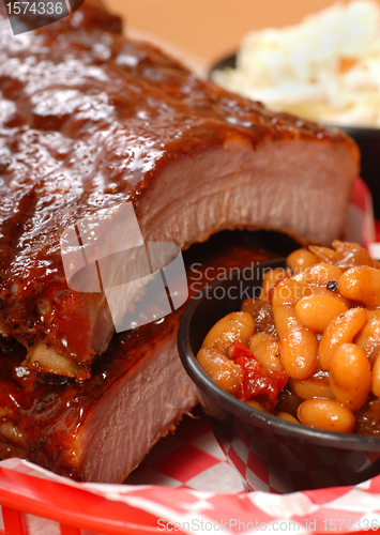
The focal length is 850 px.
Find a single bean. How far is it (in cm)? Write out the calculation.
Pixel: (350, 376)
Opposite edges: (347, 344), (353, 410)
Span in pixels = sqrt((353 - 347)^2 + (410 - 344)^2) = 66 px
Physical span ≈ 1.2 cm
Distance = focal length * physical span / span in pixels = 850 * 1.2 / 66 = 15.5 cm
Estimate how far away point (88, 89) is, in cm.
22.1
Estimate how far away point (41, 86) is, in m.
0.23
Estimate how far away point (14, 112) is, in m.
0.22
